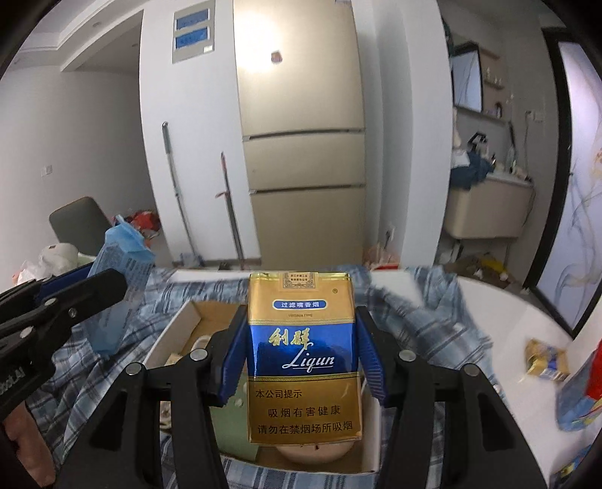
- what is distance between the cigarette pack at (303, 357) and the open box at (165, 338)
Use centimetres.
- 22.3cm
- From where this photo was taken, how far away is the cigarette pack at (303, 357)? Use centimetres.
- 9.7cm
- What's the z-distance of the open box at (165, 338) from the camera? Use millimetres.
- 234mm
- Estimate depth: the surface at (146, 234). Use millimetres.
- 2387mm
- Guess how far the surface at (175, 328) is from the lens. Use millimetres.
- 255mm
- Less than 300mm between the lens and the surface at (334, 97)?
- no
